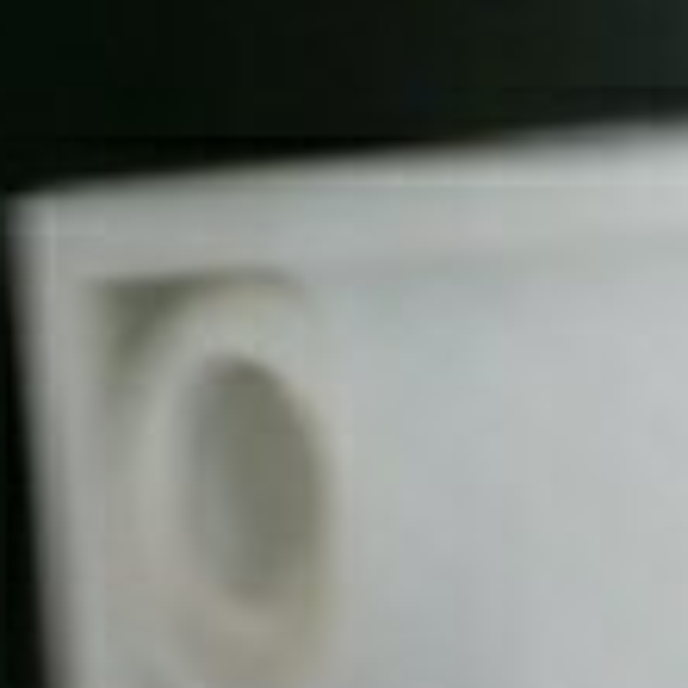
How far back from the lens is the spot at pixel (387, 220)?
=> 15.7 cm
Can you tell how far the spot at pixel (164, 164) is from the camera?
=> 15.7 cm
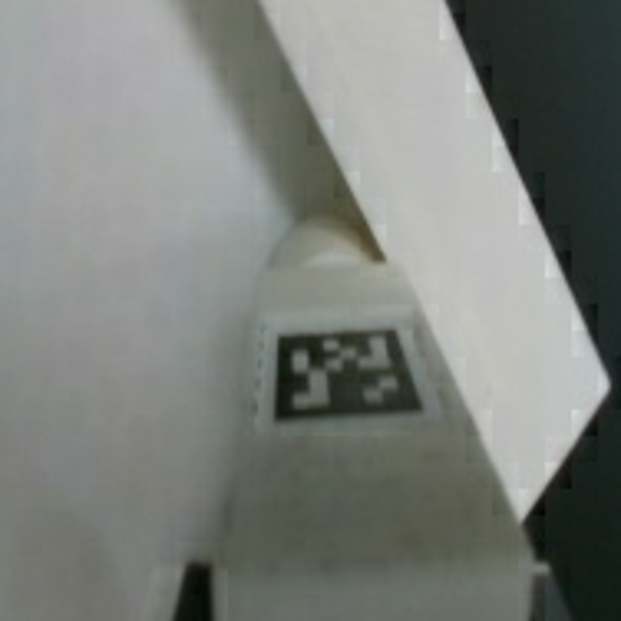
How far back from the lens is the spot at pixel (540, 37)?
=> 13.3 cm
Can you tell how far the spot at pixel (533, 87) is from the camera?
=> 13.5 cm
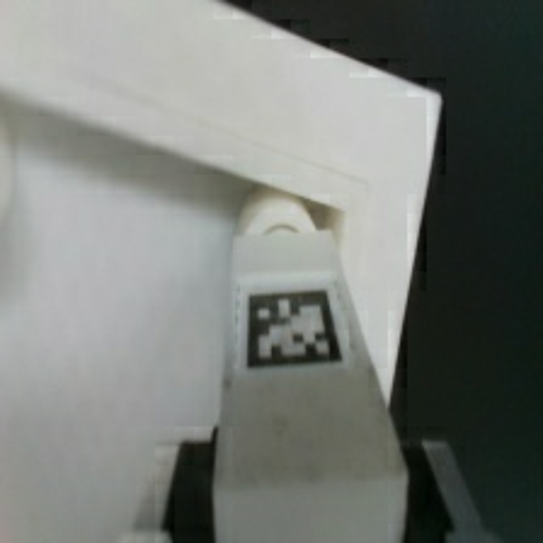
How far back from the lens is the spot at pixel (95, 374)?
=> 16.0 cm
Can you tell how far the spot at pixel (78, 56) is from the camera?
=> 11.3 cm
